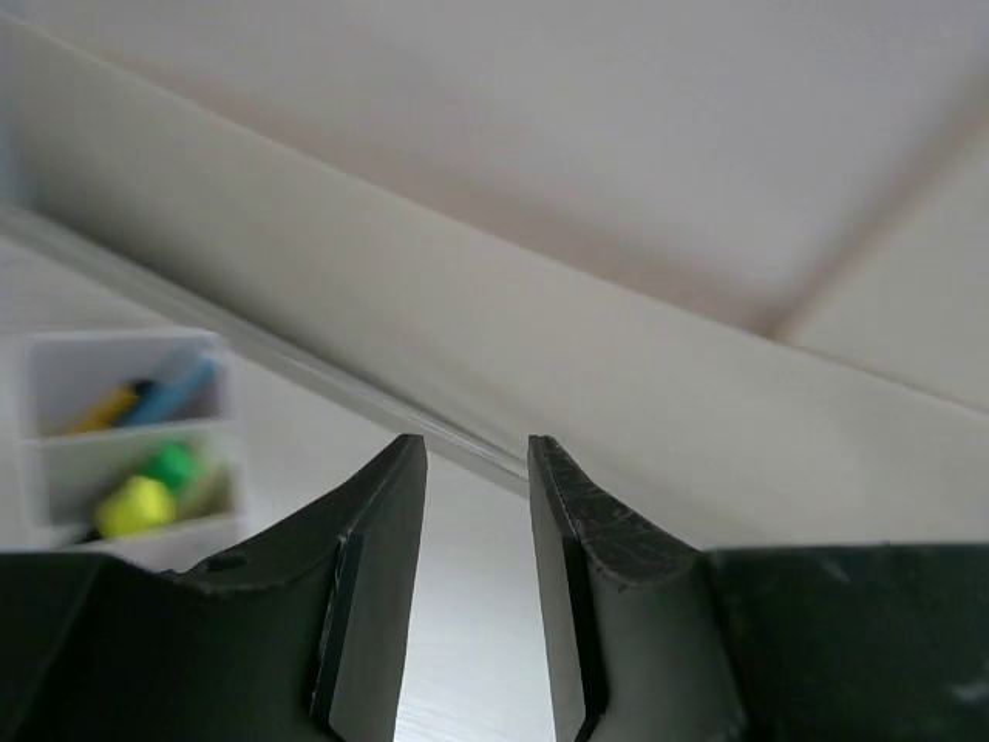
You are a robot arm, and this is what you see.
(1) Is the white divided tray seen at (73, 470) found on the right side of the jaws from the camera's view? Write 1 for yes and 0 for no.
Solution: 0
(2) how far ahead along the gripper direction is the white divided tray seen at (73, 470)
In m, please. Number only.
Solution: 0.081
